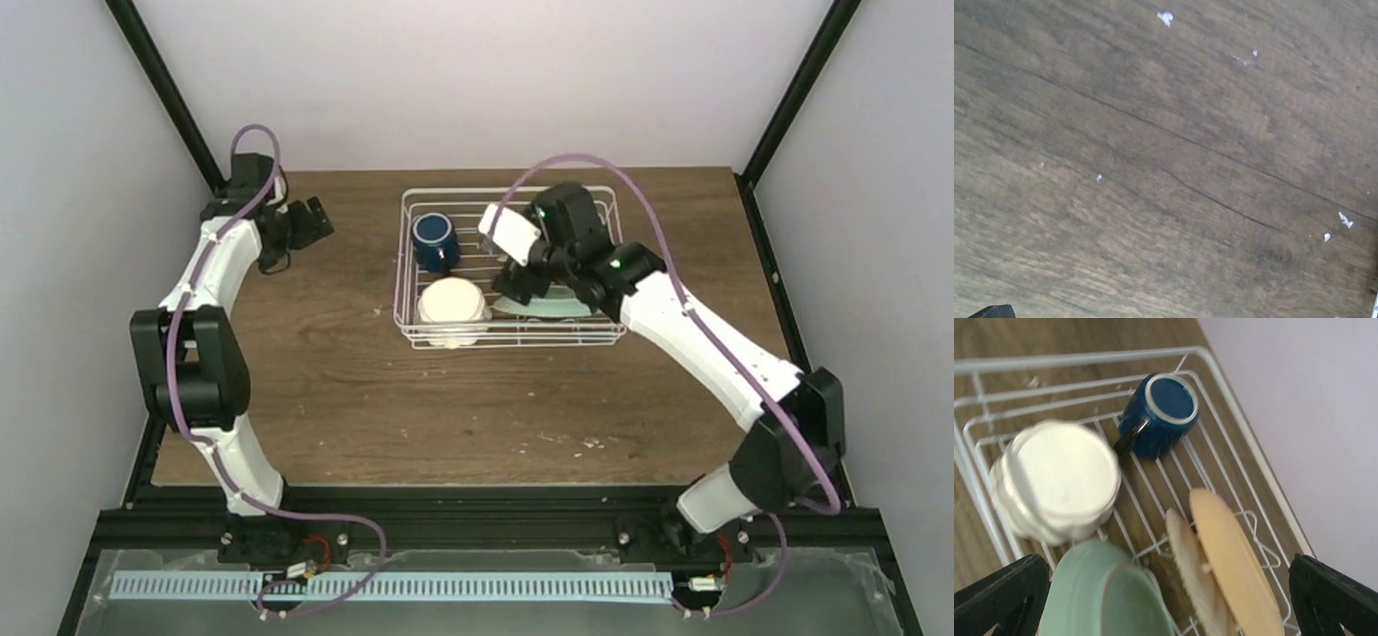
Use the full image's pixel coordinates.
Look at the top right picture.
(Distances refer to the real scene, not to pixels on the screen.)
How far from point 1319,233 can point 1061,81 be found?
194mm

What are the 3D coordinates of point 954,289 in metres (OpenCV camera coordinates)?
(-0.109, 0.067, 0.205)

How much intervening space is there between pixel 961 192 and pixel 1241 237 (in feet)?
0.534

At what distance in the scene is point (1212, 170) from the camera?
0.811 ft

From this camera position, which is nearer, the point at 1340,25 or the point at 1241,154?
the point at 1241,154

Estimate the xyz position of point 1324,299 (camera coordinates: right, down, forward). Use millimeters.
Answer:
(110, 98, 257)

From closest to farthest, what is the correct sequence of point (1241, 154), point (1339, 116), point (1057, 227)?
point (1057, 227), point (1241, 154), point (1339, 116)

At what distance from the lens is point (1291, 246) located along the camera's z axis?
255 millimetres

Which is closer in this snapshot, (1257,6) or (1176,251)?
(1176,251)

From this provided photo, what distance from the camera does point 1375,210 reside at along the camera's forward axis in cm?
27.6

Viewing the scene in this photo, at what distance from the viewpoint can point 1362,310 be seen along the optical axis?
0.865 ft

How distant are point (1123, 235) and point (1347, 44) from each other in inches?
8.40

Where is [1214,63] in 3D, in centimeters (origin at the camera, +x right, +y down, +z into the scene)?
(3.1, -6.2, 25.5)

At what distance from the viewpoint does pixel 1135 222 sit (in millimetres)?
231

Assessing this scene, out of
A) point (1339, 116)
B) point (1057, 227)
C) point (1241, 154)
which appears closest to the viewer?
point (1057, 227)

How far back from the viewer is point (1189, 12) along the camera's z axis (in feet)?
0.836

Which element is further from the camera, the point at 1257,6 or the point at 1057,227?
the point at 1257,6

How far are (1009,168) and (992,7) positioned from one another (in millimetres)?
89

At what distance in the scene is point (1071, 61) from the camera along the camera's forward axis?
233 mm

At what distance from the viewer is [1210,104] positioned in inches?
9.90

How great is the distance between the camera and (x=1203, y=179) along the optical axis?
0.245 m

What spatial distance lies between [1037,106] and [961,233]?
7.8 centimetres

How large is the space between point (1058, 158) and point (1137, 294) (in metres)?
0.091
